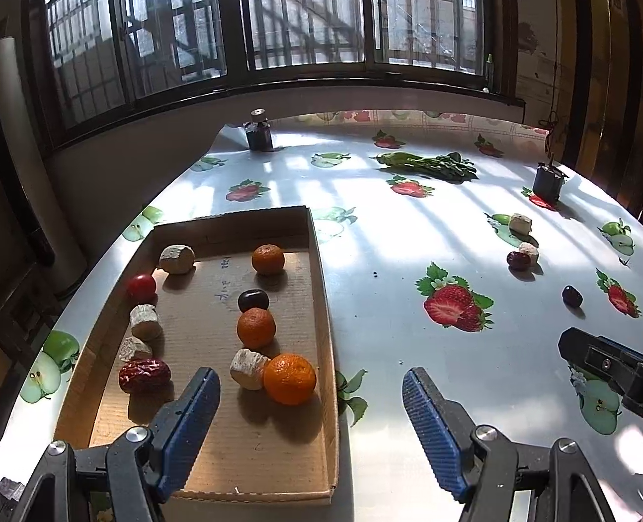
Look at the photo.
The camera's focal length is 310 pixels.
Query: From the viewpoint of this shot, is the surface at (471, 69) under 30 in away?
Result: Nope.
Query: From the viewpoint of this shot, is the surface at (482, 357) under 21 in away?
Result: Yep.
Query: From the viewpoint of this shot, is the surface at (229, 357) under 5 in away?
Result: Nope.
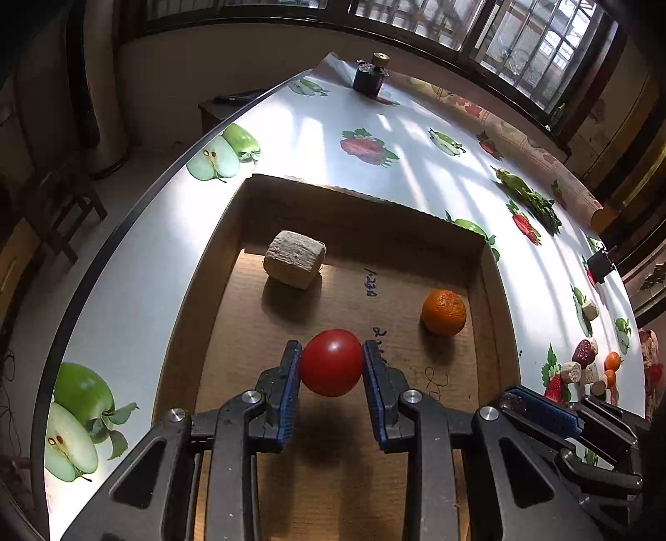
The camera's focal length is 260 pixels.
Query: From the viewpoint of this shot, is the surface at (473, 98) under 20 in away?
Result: Nope.
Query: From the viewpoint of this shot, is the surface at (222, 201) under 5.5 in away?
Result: Nope.
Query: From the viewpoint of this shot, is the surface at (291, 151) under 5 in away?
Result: Nope.
